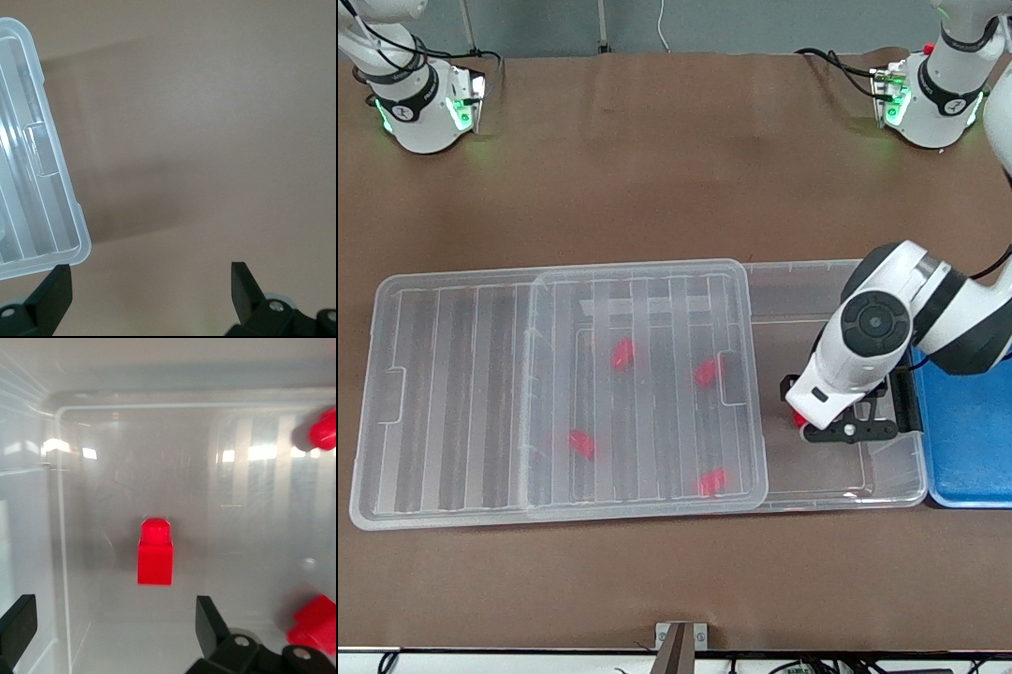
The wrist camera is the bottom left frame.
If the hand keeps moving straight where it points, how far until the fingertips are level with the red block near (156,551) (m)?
0.070
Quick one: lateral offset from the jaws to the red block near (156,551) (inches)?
1.2 right
